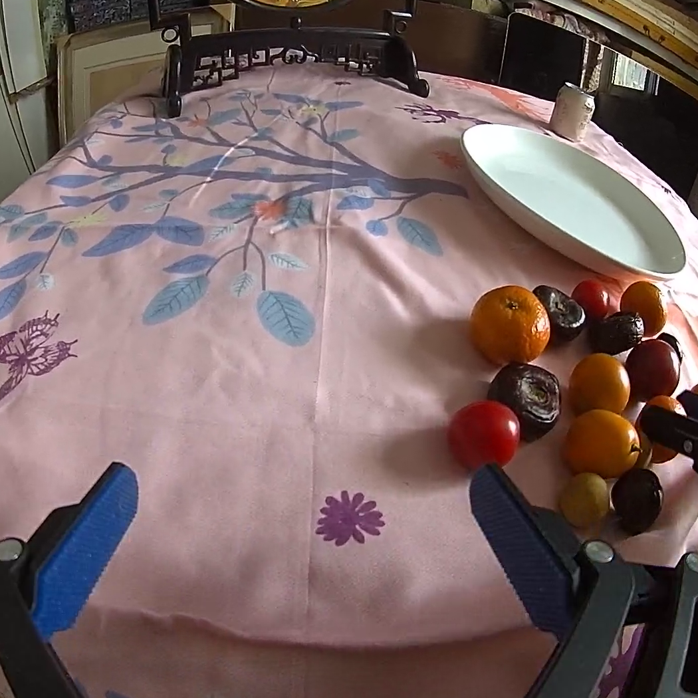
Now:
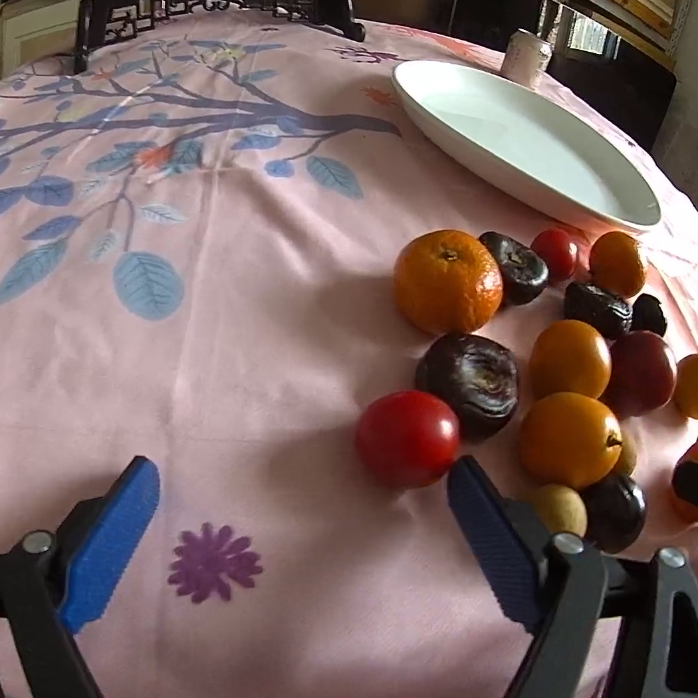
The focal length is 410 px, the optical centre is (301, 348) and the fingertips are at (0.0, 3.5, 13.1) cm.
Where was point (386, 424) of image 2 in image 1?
[469, 424]
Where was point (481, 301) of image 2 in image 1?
[535, 340]
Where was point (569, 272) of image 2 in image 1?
[602, 316]
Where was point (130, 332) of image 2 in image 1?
[277, 354]
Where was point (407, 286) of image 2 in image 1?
[481, 328]
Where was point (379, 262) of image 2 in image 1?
[458, 308]
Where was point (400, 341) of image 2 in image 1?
[476, 368]
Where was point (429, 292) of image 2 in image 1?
[497, 333]
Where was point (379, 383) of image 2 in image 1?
[462, 397]
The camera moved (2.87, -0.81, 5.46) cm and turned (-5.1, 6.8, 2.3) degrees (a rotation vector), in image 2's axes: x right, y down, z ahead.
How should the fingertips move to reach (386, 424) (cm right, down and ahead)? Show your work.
Match in image 1: (469, 424)
Lens distortion: too large to triangulate
Estimated depth ≈ 11.4 cm
Right of the camera = (x − centre x) × depth / focal length = (386 − 301) × 11.4 / 410 = 2.4 cm
Down from the camera = (y − centre y) × depth / focal length = (424 − 348) × 11.4 / 410 = 2.1 cm
From the fingertips = (right, down, depth) − fingertips = (2.4, 2.1, 11.4) − (0.0, 3.5, 13.1) = (2.4, -1.4, -1.7) cm
If I closed now, would that point be between the fingertips? maybe
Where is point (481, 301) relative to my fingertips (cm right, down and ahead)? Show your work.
Match in image 1: (535, 340)
Lens distortion: too large to triangulate
Estimated depth ≈ 14.3 cm
Right of the camera ≈ 6.8 cm
Down from the camera ≈ -1.8 cm
From the fingertips = (right, down, depth) − fingertips = (6.8, -1.8, 14.3) − (0.0, 3.5, 13.1) = (6.8, -5.3, 1.2) cm
If I closed now, would that point be between the fingertips? no
